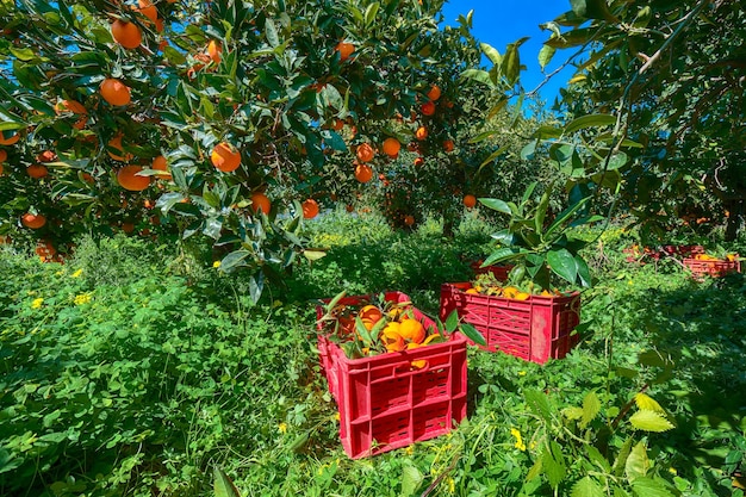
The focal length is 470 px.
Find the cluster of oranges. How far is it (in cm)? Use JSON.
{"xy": [380, 328], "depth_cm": 136.9}
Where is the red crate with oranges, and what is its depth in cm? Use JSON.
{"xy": [392, 378], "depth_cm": 126.4}
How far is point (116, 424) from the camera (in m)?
1.120
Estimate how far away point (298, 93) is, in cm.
113.1
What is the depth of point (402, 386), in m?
1.300
